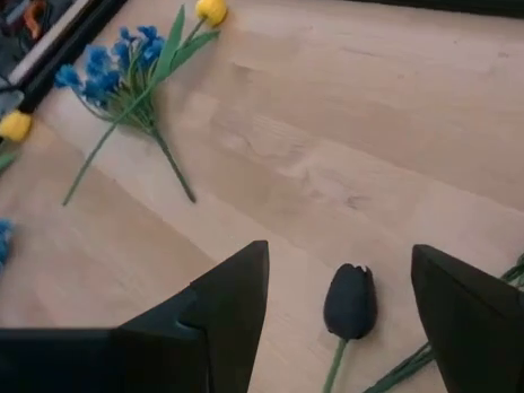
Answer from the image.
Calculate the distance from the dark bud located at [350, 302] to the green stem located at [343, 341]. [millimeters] 30 mm
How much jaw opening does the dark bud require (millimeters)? 31 mm
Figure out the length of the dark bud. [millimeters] 44 mm
